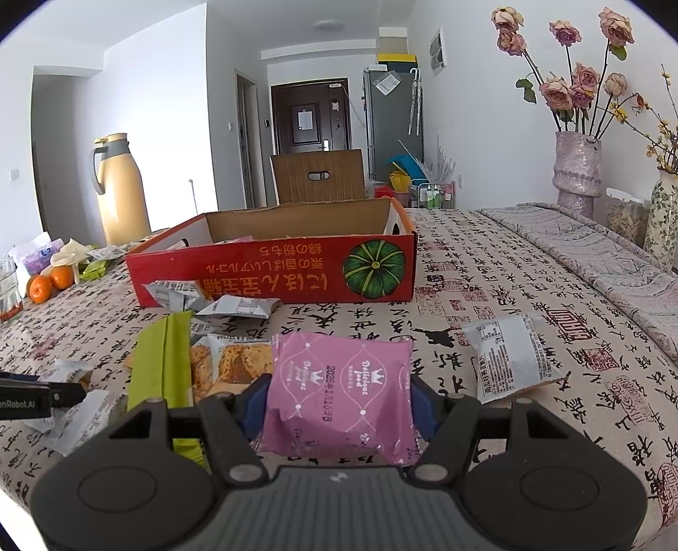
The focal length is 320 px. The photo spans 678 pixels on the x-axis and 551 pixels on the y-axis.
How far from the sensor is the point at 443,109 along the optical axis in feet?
6.266

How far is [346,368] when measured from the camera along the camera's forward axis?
0.132 meters

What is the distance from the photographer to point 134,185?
0.643m

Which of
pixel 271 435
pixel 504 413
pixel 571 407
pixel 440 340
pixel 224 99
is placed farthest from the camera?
pixel 224 99

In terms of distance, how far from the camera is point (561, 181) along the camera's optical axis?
0.565m

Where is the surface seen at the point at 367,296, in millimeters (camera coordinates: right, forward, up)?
(26, 305, 10)

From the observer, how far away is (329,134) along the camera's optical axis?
4236 mm

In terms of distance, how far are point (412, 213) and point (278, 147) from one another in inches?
172.68

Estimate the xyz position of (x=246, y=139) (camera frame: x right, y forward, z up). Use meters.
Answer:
(-1.156, 3.392, 2.059)

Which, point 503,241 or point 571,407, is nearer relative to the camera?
point 571,407

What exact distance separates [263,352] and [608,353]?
0.282 metres

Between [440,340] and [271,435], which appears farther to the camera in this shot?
[440,340]

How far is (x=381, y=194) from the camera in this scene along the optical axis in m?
1.945

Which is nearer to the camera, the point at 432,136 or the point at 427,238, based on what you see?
the point at 427,238

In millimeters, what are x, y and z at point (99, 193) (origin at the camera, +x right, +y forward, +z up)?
(-602, 580, 282)

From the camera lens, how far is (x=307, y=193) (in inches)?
48.87

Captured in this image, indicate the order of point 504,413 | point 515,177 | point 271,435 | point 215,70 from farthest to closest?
point 215,70
point 515,177
point 271,435
point 504,413

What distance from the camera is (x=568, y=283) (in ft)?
1.072

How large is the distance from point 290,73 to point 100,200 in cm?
445.6

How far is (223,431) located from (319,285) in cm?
23.8

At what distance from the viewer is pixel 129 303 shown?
1.140ft

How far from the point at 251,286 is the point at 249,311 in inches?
2.43

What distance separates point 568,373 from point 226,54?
374.7 cm
